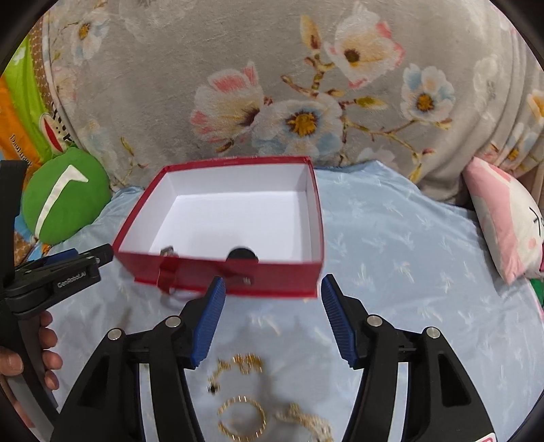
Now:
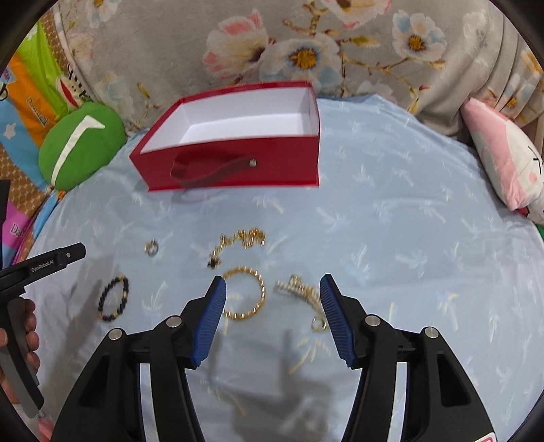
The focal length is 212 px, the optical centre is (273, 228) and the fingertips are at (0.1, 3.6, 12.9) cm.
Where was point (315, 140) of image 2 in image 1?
[318, 265]
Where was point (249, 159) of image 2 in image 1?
[243, 277]
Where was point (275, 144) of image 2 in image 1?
[273, 268]
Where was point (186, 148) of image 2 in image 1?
[172, 259]
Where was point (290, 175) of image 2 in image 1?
[287, 288]
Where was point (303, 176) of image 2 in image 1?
[301, 289]
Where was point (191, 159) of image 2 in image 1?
[178, 267]
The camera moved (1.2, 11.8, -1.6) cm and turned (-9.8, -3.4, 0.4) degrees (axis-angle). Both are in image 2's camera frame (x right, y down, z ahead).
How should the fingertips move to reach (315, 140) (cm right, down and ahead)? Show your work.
In image 1: (318, 265)
Lens distortion: too large to triangulate
Depth: about 25.8 cm
Right of the camera: about 5.6 cm
Down from the camera: about -11.7 cm
Offset = (right, down, depth) - fingertips = (5.6, -11.7, 25.8) - (0.1, 3.6, 12.9) = (5.5, -15.3, 12.9) cm
Would closing now pinch that exact spot? no
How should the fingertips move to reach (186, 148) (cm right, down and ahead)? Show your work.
In image 1: (172, 259)
Lens distortion: too large to triangulate
Depth: about 28.4 cm
Right of the camera: about -13.1 cm
Down from the camera: about -12.1 cm
Offset = (right, down, depth) - fingertips = (-13.1, -12.1, 28.4) - (0.1, 3.6, 12.9) = (-13.2, -15.7, 15.5) cm
Would closing now pinch that exact spot? no
